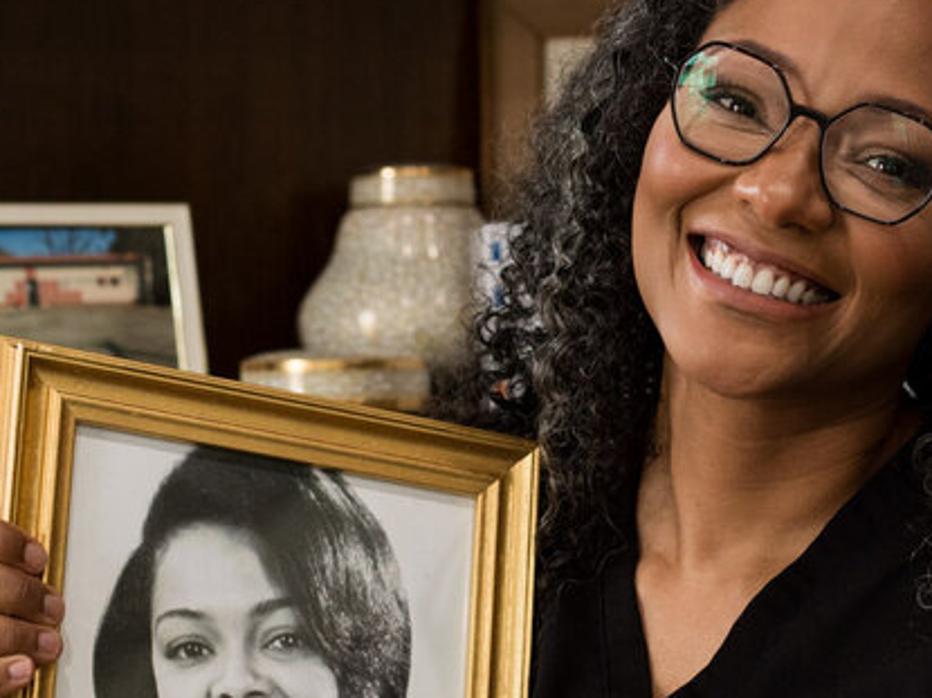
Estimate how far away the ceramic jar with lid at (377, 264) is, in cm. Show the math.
Opposite edges: (393, 166), (393, 362)
Real span ≈ 15.8 cm
Span in pixels = 362 - 166 = 196 px
Focal length ≈ 2740 px
Depth = focal length * real span / span in pixels = 2740 * 15.8 / 196 = 220.9 cm
